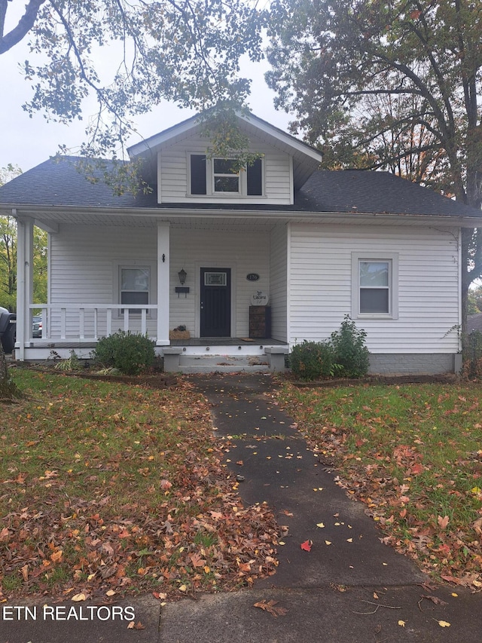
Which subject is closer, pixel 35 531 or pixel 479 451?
pixel 35 531

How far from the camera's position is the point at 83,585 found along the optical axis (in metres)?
2.47

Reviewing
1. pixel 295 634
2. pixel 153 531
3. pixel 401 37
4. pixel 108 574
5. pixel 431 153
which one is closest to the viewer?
pixel 295 634

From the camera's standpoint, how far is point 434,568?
2725 millimetres

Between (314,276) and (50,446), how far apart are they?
7248 mm

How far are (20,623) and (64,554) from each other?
20.4 inches

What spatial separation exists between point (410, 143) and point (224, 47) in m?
14.8

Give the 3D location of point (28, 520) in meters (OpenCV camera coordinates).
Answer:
(-1.59, 1.49, 3.08)

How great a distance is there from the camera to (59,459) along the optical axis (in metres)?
4.24

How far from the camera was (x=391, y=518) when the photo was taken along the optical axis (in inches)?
130

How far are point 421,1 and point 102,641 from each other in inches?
670

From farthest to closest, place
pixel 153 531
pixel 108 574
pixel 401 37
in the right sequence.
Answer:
1. pixel 401 37
2. pixel 153 531
3. pixel 108 574

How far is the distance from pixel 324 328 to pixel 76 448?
6925 mm

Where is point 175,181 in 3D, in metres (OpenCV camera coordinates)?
(-1.63, -3.46, 10.17)

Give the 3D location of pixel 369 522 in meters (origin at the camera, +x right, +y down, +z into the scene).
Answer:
(1.04, 1.63, 3.34)

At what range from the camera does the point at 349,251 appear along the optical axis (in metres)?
10.2

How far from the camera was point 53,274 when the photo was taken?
11.3 m

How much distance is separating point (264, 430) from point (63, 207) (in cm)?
653

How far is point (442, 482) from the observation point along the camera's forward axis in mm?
3830

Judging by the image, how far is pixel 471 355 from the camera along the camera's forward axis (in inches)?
408

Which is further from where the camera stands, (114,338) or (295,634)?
(114,338)

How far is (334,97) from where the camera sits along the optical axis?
1614 cm

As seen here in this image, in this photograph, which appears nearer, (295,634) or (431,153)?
(295,634)
